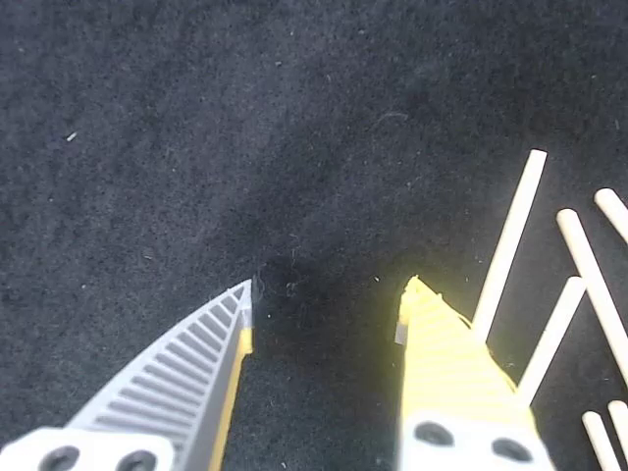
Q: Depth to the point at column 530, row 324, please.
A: About 15.0 centimeters
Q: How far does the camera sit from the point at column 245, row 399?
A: About 14.6 centimeters
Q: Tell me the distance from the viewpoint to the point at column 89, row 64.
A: About 12.9 centimeters
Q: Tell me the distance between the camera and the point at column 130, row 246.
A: About 13.7 centimeters
